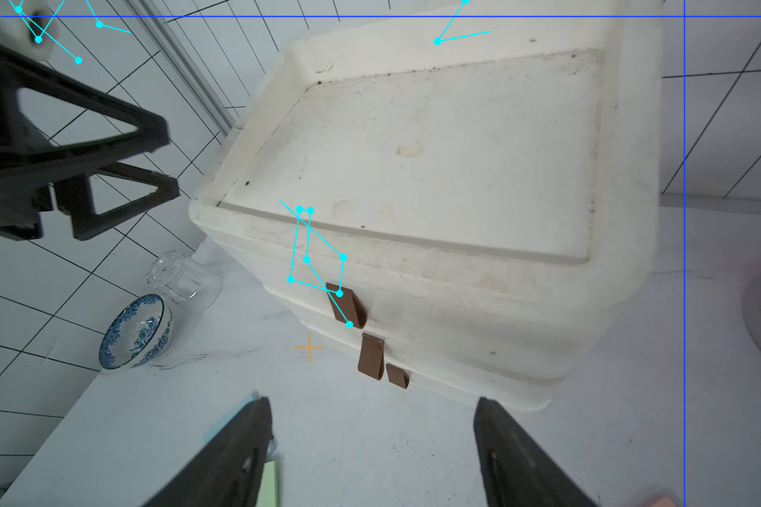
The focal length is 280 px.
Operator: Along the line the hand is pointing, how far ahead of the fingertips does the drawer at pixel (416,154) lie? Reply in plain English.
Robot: The approach-axis offset between the TCP and the drawer at pixel (416,154) is 12.7 cm.
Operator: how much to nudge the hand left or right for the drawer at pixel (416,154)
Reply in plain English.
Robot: Lining my fingers up with the drawer at pixel (416,154) takes a sideways move of 2.7 cm right.
